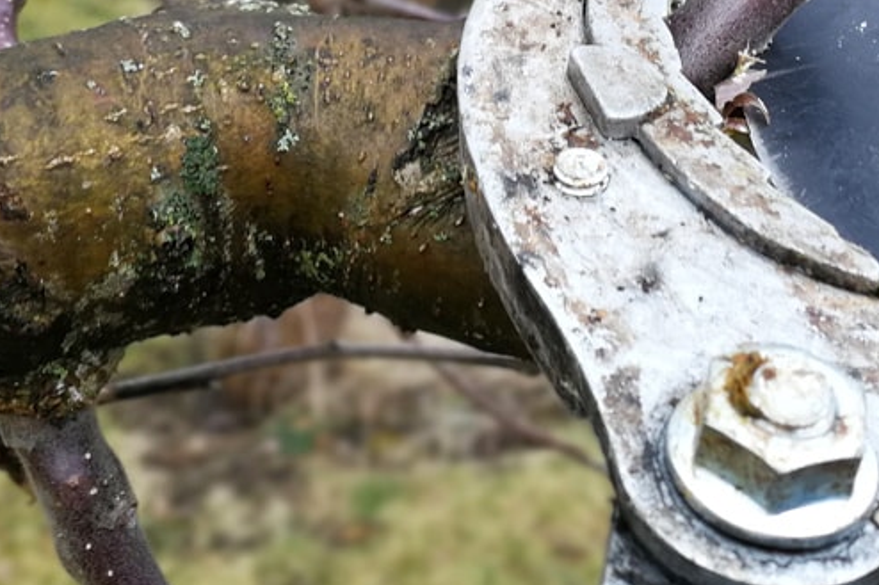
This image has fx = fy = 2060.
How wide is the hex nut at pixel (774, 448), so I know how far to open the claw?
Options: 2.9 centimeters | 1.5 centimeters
1.5 centimeters
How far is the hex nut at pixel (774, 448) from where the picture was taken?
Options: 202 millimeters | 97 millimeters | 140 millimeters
140 millimeters
